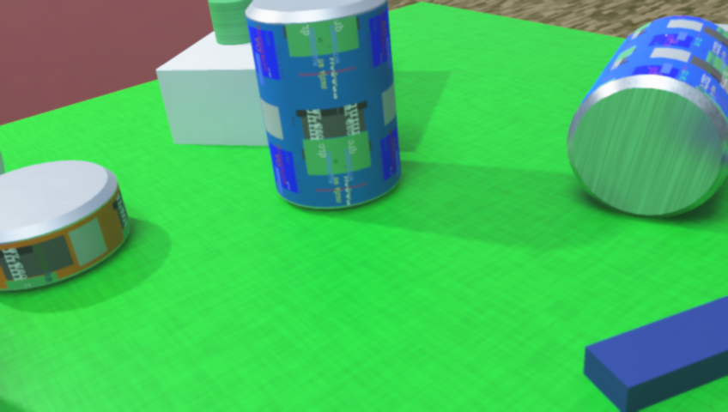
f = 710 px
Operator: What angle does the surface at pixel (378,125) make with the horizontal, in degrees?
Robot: 90 degrees.
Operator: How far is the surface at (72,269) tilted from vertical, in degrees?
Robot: 0 degrees.
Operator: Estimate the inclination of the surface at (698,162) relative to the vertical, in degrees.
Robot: 0 degrees.
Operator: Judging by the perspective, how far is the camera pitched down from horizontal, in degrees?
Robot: 29 degrees.
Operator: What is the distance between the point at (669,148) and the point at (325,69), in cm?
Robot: 16.6 centimeters.
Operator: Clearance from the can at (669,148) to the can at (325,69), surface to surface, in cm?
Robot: 9.2 centimeters.
